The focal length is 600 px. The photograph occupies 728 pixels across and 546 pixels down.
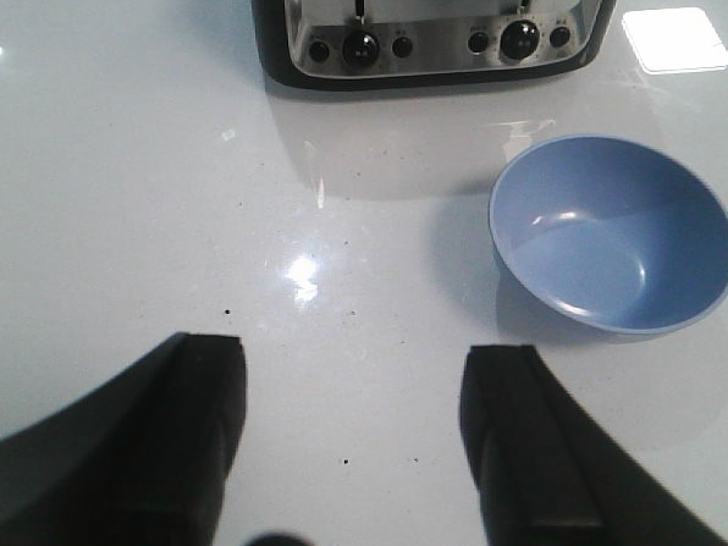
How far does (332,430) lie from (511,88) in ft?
0.981

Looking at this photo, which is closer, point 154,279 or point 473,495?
point 473,495

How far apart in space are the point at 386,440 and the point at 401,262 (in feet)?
0.375

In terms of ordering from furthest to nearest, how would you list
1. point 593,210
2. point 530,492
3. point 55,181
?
point 55,181 → point 593,210 → point 530,492

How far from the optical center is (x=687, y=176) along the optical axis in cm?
35.5

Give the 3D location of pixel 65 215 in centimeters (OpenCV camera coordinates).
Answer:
(-20.4, -3.9, 41.1)

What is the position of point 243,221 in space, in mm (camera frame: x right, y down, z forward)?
(-82, -35, 407)

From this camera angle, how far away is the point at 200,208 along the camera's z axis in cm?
41.2

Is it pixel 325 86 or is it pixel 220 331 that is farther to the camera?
pixel 325 86

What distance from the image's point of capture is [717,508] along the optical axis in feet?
1.030

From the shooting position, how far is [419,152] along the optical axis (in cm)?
43.7

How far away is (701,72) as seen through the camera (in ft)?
1.557

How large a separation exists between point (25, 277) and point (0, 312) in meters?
0.025

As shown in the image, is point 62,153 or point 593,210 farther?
point 62,153

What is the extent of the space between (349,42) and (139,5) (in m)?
0.231

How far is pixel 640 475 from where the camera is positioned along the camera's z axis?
0.262 feet

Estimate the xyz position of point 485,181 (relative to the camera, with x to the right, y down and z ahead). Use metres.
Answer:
(0.086, -0.065, 0.423)

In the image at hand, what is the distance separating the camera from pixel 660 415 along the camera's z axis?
1.110ft

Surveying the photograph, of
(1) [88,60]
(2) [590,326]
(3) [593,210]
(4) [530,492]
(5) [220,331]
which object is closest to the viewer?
(4) [530,492]

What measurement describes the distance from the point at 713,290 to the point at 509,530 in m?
0.290

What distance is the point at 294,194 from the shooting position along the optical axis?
0.418 m

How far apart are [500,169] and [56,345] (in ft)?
1.024

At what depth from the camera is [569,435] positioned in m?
0.088
